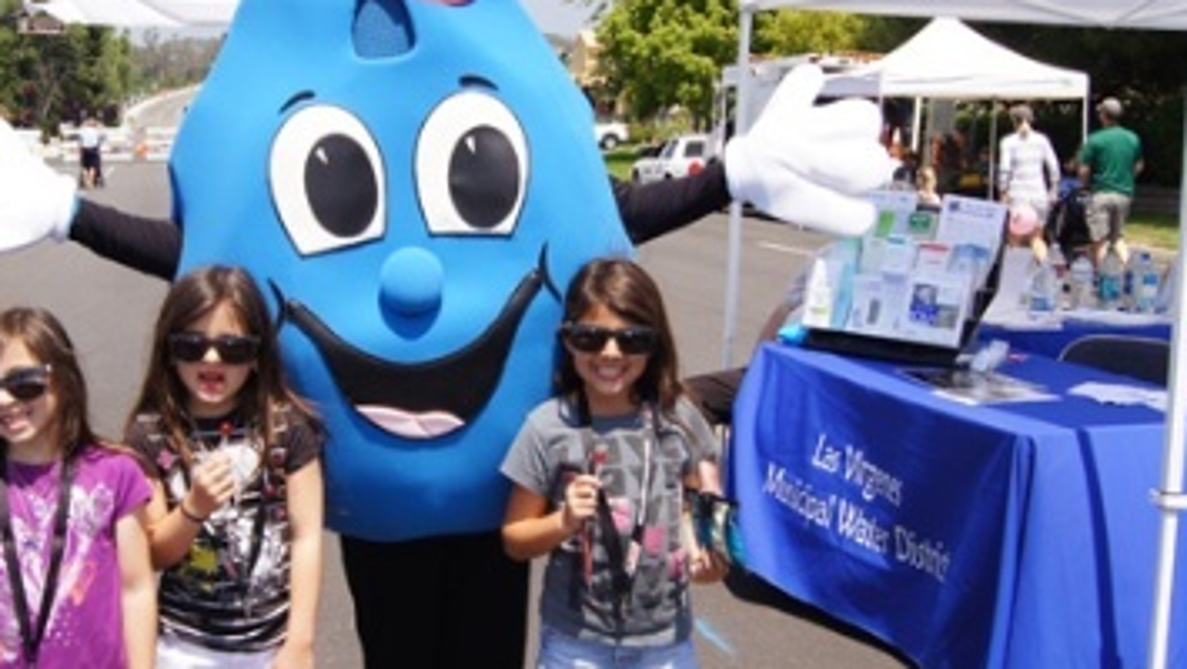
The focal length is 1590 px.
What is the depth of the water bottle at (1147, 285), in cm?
753.3
